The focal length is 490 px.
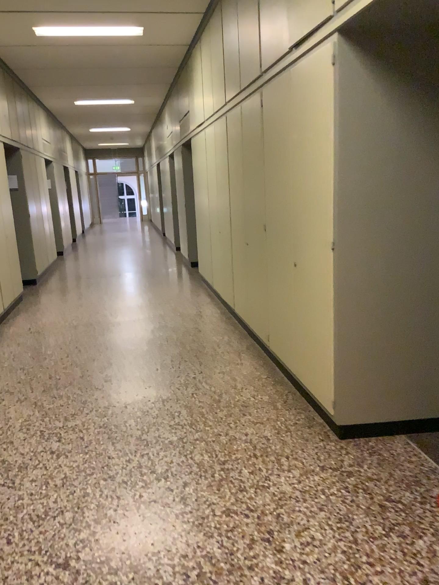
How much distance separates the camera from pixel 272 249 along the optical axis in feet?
12.2

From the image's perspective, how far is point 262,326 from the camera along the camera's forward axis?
420 centimetres

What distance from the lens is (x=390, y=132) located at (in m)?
2.51

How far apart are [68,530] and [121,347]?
2.51 m

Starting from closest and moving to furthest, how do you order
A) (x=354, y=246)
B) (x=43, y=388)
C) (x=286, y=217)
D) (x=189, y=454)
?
(x=354, y=246)
(x=189, y=454)
(x=286, y=217)
(x=43, y=388)

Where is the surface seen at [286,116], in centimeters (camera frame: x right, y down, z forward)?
(43, -109, 314)

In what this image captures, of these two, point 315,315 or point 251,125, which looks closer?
point 315,315

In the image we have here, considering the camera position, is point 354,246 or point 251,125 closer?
point 354,246

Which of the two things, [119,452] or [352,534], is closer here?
[352,534]

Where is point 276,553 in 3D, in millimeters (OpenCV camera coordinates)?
(242, 1110, 2031)

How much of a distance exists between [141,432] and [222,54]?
3559 mm

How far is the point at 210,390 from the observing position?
3639mm

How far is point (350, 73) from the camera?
2.41 meters

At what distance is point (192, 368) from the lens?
13.4ft

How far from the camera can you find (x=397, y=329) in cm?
272

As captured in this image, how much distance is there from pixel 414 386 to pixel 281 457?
86 centimetres

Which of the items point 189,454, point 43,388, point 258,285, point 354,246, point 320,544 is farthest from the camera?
point 258,285

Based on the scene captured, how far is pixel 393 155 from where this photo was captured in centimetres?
253

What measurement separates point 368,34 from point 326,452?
7.18 ft

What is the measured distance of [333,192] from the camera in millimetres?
2537

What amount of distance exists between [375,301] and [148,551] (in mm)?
1660

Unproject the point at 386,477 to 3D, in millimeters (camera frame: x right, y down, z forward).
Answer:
(853, 974, 2484)

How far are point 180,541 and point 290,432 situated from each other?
1.08 m
